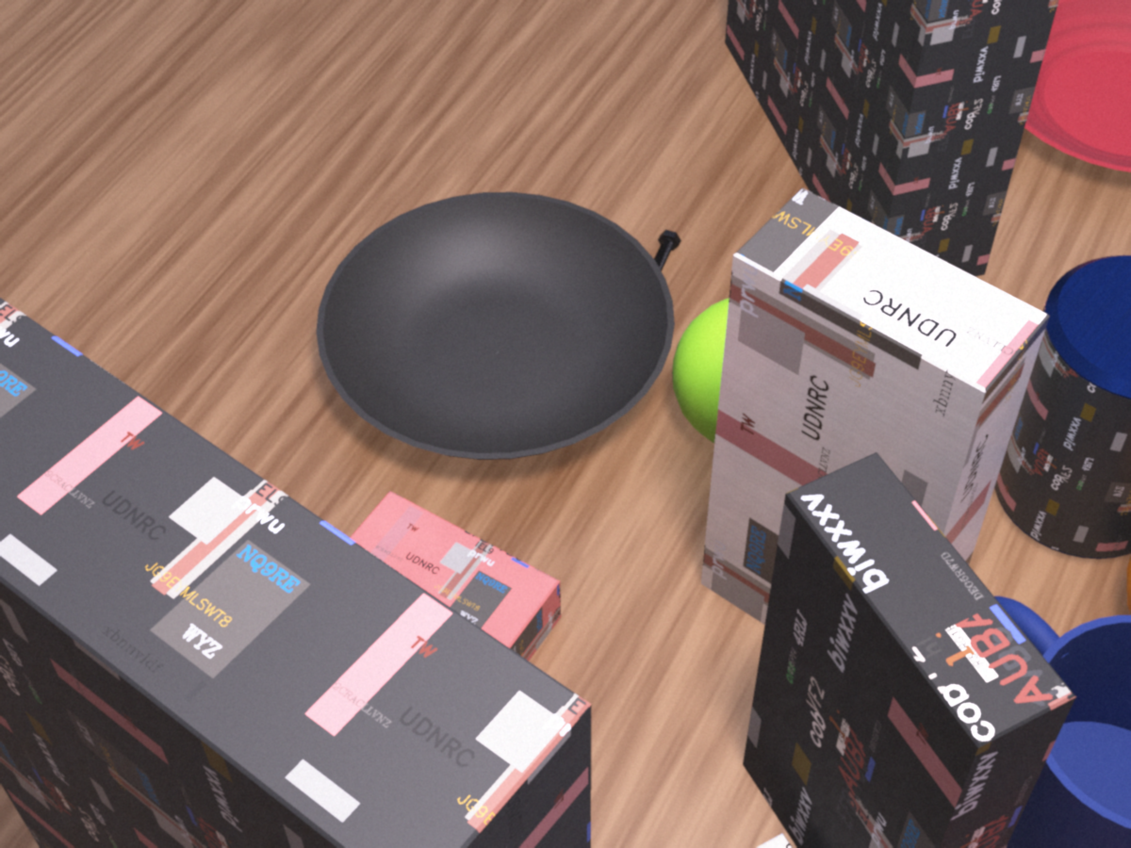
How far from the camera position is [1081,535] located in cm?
67.5

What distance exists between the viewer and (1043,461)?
65.9 cm

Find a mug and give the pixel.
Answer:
(1083, 738)

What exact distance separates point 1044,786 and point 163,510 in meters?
0.33

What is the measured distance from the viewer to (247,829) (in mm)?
366

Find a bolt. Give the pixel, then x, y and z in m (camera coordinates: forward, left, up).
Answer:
[666, 247], at (0.794, -0.048, 0.084)

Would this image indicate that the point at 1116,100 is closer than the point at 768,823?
No

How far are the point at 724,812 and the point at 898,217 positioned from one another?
277mm

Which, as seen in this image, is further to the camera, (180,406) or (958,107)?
(180,406)

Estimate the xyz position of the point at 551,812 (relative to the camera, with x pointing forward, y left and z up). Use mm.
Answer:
(360, 3, -84)

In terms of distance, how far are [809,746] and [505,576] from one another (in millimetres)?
149

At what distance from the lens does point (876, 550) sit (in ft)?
1.58

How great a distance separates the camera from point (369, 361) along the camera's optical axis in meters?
0.75

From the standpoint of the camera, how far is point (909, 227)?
0.75 meters

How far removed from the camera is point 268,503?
1.233 feet

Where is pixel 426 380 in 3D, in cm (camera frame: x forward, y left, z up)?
(74.9, 6.2, 2.0)

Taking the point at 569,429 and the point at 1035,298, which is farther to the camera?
the point at 1035,298

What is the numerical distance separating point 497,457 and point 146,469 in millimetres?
314

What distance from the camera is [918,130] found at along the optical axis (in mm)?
699
